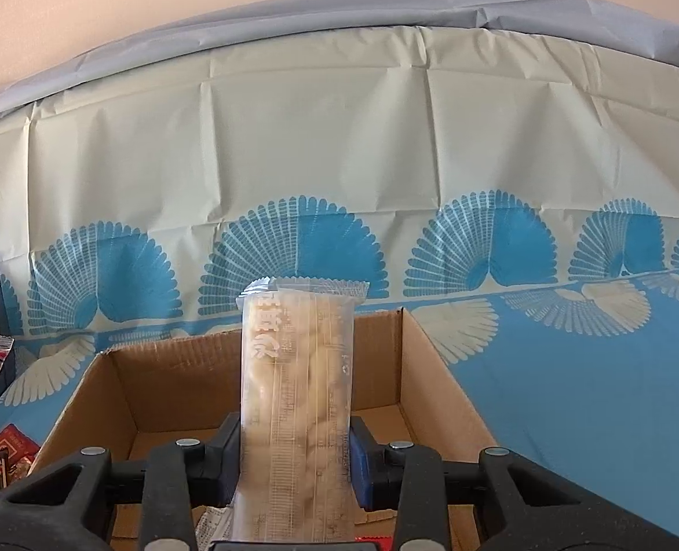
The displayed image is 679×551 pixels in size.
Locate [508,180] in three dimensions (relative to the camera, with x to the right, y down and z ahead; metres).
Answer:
(0.270, -0.154, 0.643)

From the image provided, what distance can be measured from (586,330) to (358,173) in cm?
39.7

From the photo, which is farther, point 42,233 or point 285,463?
point 42,233

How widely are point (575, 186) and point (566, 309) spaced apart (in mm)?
221

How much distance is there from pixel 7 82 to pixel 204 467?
0.95 m

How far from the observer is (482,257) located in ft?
2.16

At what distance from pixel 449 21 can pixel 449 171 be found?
268mm

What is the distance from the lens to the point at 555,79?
0.63 m

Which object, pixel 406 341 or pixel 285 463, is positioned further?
pixel 406 341

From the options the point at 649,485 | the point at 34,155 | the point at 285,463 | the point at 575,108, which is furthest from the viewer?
the point at 575,108

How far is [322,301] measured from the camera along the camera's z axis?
5.55 inches

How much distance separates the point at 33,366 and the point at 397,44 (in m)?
0.74

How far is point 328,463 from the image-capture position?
4.59 inches

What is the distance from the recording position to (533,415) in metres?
0.41

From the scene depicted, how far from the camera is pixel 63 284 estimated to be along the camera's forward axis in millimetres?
555

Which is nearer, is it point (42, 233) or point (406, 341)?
point (406, 341)

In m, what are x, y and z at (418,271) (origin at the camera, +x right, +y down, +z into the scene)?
(0.118, -0.008, 0.649)

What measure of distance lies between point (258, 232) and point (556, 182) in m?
0.49

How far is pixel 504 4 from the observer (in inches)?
25.41

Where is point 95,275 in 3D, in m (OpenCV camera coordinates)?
(-0.358, -0.008, 0.568)

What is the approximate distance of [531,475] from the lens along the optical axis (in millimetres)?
77

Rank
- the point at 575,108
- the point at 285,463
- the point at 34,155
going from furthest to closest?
the point at 575,108 > the point at 34,155 > the point at 285,463

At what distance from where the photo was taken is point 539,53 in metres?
0.62
